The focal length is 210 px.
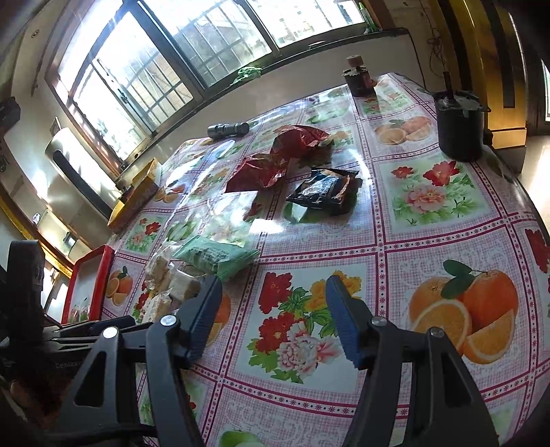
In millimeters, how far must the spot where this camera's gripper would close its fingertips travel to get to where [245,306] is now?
74

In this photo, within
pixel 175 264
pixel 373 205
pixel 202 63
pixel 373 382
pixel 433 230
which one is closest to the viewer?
pixel 373 382

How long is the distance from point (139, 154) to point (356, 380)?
6.977ft

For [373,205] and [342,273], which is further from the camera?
[373,205]

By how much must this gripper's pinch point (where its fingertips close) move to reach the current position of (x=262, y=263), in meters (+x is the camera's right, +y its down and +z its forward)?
(-0.012, 0.000, 0.082)

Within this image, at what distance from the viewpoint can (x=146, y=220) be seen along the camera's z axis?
0.411 m

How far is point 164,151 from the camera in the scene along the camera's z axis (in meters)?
1.476

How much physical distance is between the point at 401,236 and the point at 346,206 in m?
0.067

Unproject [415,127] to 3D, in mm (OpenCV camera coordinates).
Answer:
(197, -138, 221)

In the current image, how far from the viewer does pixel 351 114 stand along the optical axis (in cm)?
32.8

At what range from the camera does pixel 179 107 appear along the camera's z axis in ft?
4.732

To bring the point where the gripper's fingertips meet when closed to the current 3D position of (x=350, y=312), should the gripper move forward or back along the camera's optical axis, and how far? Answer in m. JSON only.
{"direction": "back", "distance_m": 0.047}

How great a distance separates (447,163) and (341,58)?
1.063 m

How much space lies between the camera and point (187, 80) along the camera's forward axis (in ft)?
3.754

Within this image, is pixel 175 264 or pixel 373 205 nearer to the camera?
pixel 373 205

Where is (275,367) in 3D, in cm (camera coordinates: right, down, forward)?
(0.2, 10.6, 13.4)

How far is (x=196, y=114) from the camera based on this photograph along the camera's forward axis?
1.207m

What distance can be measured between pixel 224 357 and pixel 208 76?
1.638 m

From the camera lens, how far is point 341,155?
0.262m

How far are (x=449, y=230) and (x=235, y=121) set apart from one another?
134.5 centimetres

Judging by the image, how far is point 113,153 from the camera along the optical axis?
5.547ft

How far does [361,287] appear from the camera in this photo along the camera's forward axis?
0.145 meters

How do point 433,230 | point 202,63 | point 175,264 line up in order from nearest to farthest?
point 433,230
point 175,264
point 202,63

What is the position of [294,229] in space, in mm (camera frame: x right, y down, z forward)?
(22, 2, 219)

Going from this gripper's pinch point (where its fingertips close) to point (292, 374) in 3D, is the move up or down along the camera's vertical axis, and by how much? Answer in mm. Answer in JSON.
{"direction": "down", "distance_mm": 70}

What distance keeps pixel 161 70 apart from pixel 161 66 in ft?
0.128

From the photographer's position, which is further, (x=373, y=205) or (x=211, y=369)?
(x=373, y=205)
